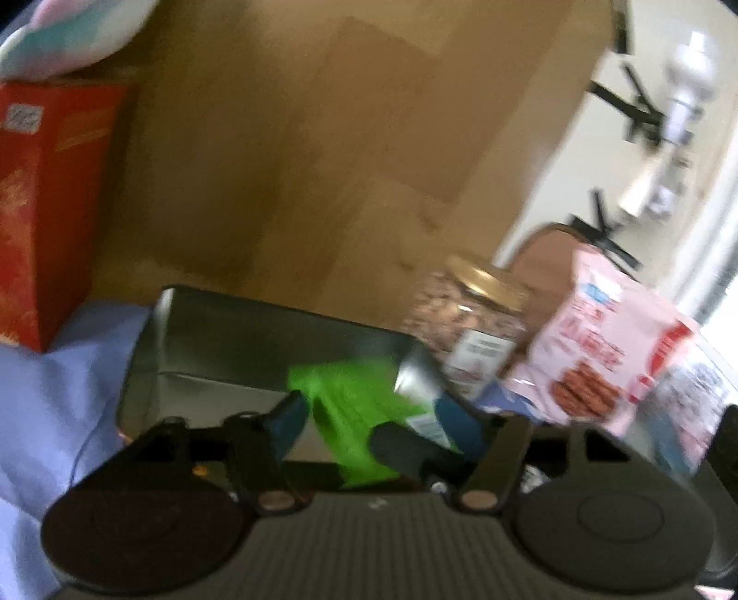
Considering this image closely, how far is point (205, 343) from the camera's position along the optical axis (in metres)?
0.213

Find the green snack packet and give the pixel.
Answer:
(355, 406)

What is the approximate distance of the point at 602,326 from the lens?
360 mm

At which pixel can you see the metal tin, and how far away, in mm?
[221,341], 217 mm

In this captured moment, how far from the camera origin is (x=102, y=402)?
0.169 metres

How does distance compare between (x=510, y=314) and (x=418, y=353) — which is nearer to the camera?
(x=418, y=353)

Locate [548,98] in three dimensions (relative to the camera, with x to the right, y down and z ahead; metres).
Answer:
(0.174, -0.222, 0.267)

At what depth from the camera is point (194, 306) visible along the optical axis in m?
0.198

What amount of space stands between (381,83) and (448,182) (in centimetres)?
11.6

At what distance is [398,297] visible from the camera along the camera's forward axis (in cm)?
38.3

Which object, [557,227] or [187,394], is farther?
[557,227]

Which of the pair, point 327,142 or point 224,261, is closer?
point 327,142

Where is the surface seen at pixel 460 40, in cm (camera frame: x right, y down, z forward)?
(7.1, -23.6, 21.8)

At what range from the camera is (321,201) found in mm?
295

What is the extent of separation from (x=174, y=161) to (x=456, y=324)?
0.290 meters

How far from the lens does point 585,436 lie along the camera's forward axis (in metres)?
0.078

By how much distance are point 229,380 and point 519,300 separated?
261 mm

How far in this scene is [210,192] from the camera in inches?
10.32

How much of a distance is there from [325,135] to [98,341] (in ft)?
0.824
